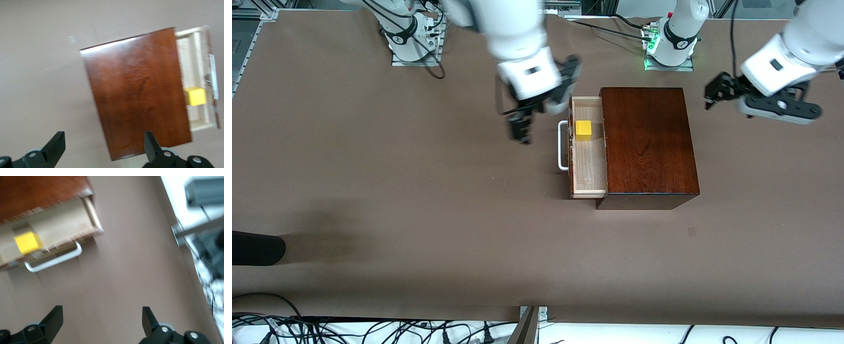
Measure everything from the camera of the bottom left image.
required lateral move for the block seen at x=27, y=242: left
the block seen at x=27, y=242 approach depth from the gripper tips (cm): 22.8
